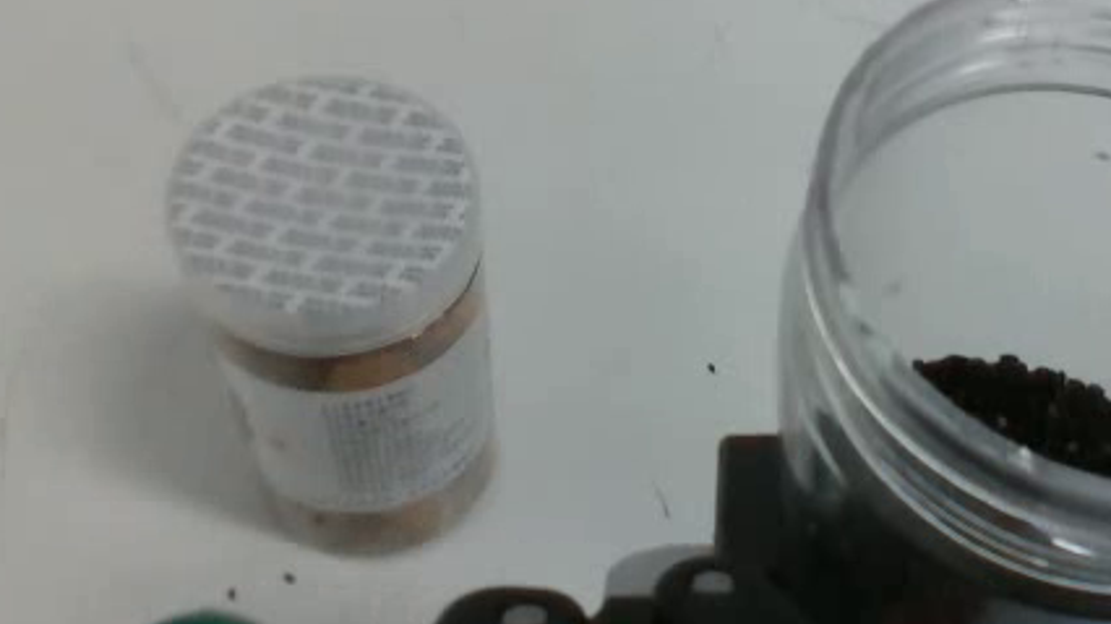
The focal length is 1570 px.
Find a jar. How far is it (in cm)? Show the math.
Location: (324, 197)
Endpoints: (213, 325), (483, 303)
Span in pixels = √((483 − 213)² + (325 − 303)²) = 271 px
True span ≈ 5.7 cm
Distance = focal length × true span ÷ span in pixels = 1570 × 5.7 ÷ 271 = 33.0 cm
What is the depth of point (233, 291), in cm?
31.8
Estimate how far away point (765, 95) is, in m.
0.514
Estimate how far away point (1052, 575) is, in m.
0.151
